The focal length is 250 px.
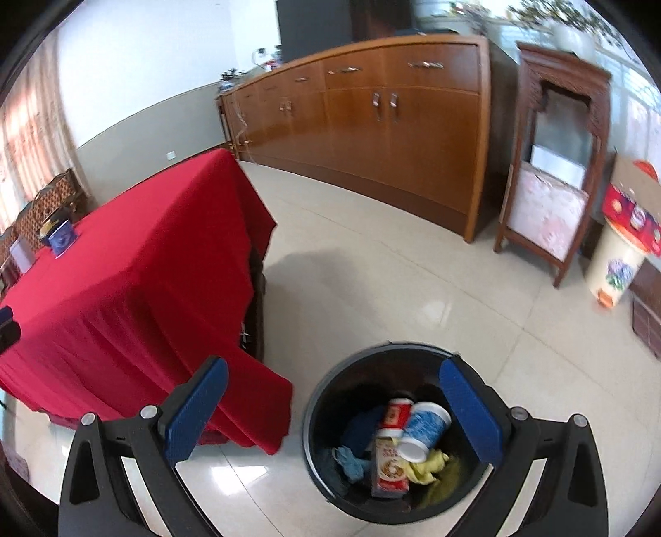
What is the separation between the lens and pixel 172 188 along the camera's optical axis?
0.34 meters

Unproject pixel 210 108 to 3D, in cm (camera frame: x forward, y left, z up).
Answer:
(206.5, 137.8, 198.2)

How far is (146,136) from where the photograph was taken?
5.835 feet

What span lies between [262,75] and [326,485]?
6.305 ft

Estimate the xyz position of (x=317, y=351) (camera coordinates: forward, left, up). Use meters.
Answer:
(0.623, 0.043, -0.166)

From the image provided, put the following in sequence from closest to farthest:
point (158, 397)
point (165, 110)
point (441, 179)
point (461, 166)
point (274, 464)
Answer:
point (158, 397), point (274, 464), point (461, 166), point (441, 179), point (165, 110)

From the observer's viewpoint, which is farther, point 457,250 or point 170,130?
point 170,130

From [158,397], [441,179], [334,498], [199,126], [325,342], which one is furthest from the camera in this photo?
[199,126]

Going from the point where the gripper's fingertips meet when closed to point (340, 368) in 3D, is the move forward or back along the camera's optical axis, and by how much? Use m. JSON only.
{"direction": "forward", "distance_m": 0.190}

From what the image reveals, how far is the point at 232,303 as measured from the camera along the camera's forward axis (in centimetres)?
39.4

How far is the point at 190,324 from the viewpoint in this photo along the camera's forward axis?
0.721 ft

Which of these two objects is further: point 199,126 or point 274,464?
point 199,126

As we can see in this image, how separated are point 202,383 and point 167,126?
305.3 centimetres

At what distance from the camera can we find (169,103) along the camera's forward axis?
1.73 m

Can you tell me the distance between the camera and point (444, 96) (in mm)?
606

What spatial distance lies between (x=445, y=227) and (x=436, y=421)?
817mm

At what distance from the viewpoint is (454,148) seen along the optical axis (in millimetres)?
707

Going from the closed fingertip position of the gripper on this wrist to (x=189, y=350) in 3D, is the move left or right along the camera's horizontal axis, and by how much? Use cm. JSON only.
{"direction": "left", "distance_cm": 14.8}

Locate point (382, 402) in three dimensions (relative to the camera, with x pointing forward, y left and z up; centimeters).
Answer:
(43.5, -9.1, -22.0)

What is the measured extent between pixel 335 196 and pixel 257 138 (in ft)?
3.36

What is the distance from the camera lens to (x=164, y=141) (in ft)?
6.42

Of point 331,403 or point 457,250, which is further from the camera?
point 457,250

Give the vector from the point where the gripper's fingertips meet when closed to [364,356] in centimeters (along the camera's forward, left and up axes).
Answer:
(19.9, -4.0, -5.9)

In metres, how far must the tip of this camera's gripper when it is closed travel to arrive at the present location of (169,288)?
0.18

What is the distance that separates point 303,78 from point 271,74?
344mm

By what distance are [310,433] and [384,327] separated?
427 millimetres

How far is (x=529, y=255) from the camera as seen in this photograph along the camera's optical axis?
790mm
